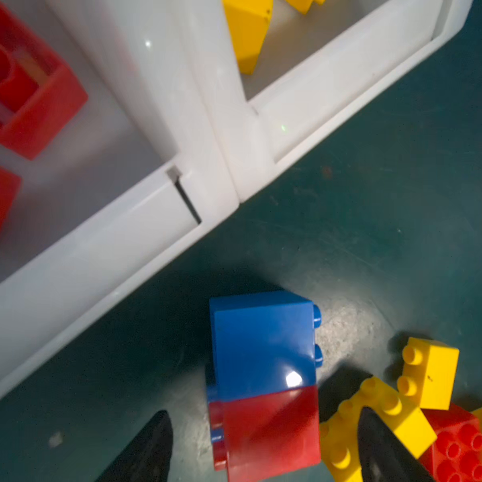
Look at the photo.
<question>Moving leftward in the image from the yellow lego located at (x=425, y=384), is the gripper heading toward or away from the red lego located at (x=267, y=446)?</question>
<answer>Toward</answer>
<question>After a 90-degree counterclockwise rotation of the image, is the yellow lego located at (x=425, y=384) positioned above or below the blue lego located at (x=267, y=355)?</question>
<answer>Above</answer>
